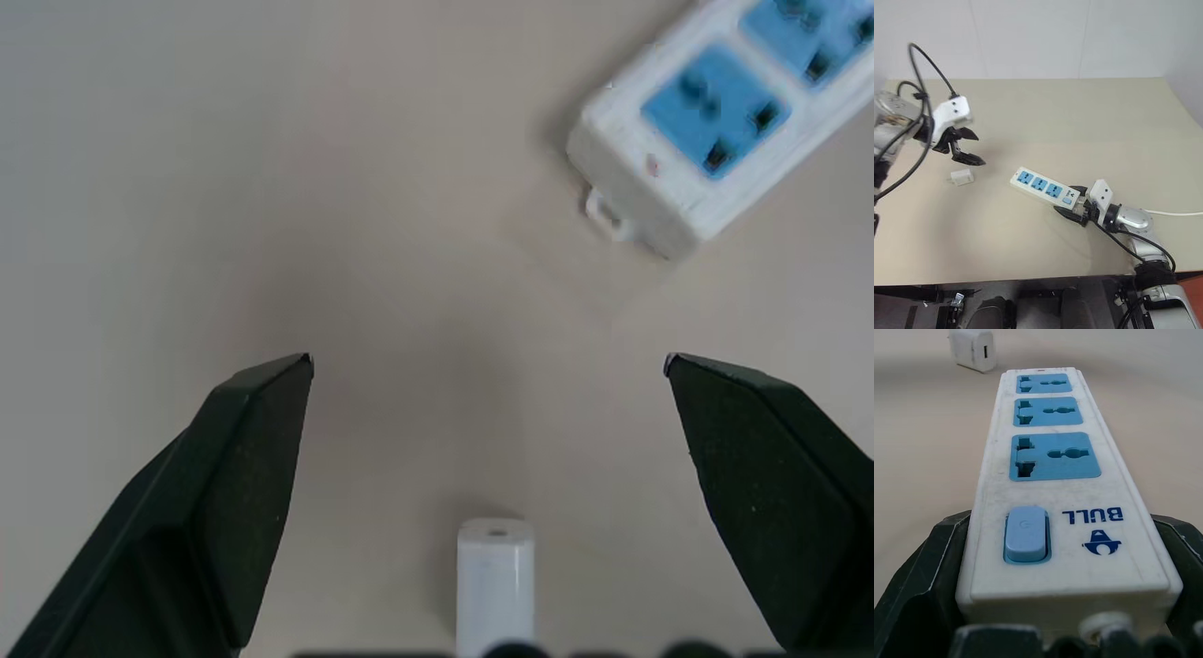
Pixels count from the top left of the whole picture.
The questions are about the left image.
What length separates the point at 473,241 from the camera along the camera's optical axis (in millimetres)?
207

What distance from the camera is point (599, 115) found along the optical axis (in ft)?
0.564

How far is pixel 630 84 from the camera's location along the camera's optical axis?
171 millimetres

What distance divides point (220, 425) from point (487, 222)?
155 millimetres

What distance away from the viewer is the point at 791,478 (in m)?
0.068

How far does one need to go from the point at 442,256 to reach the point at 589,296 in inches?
2.23

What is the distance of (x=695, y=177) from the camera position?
0.541 feet

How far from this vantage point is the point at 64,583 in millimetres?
56

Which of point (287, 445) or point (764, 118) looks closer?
point (287, 445)

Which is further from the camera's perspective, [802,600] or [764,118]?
[764,118]

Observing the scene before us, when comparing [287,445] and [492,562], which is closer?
[287,445]

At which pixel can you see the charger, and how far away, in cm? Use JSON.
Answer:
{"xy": [492, 583], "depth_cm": 16.3}

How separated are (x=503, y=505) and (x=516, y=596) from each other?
0.100 ft

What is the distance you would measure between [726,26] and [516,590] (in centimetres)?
18.7

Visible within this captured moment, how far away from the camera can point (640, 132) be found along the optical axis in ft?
0.554

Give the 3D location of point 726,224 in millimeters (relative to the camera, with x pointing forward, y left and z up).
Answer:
(163, -88, 33)

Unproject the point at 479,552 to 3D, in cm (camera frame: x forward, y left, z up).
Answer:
(16.4, -1.3, -6.7)

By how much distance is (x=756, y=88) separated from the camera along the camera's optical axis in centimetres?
16.4
